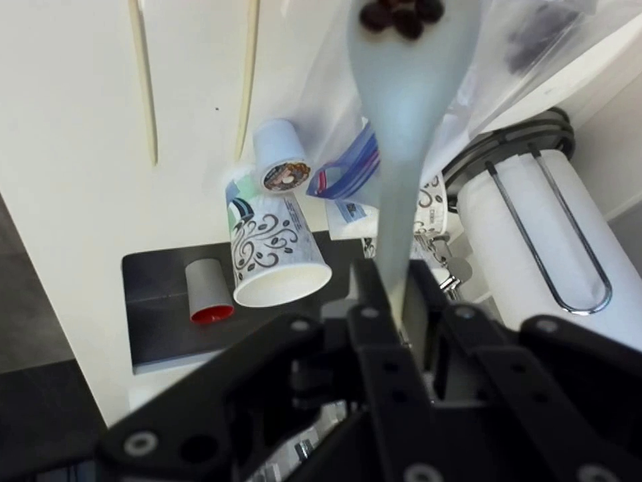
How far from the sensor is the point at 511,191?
0.485 meters

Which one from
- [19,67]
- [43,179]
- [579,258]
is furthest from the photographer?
[579,258]

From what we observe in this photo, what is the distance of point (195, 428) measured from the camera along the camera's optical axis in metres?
0.086

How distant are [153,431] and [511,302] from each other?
453 mm

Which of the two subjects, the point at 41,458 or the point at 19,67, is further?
the point at 41,458

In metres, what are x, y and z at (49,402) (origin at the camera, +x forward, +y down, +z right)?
(3.449, 1.165, -1.959)

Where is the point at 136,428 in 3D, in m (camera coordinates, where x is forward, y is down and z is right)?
(0.085, 0.033, -0.033)

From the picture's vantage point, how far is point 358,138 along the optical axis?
0.348m

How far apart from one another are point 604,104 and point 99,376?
37.56 inches

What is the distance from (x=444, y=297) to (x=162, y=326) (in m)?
0.963

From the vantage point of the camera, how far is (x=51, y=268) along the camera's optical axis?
52.2 cm

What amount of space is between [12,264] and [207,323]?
1.457 m

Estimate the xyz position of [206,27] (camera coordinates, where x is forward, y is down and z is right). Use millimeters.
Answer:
(308, -135, -73)

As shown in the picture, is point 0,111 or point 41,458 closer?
point 0,111

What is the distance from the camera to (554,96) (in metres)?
0.454

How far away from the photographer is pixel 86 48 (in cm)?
29.6

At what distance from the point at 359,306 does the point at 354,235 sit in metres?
0.363

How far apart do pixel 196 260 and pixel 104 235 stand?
541 millimetres

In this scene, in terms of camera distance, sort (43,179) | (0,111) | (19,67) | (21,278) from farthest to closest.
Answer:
1. (21,278)
2. (43,179)
3. (0,111)
4. (19,67)

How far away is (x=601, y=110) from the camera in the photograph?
608mm

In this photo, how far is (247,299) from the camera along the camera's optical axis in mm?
432

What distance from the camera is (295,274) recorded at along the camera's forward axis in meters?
0.415
